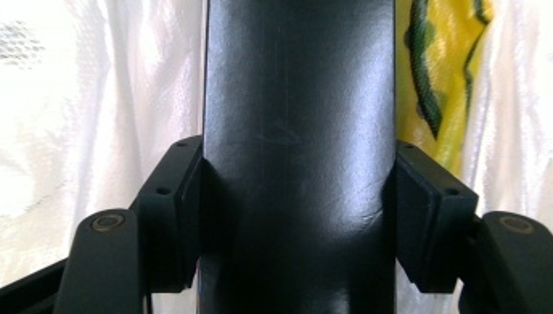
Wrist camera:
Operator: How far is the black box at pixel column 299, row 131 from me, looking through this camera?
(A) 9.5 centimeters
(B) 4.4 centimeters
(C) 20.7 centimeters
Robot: A
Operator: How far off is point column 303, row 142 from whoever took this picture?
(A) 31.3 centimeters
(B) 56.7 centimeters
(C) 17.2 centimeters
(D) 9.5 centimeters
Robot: D
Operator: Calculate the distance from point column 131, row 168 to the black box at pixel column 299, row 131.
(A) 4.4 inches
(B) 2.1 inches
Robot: A
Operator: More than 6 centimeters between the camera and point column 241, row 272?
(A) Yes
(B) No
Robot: A
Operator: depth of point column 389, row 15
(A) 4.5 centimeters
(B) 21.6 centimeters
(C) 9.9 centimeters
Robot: C
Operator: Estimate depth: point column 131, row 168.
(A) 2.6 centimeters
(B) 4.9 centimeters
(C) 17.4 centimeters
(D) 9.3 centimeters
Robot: C
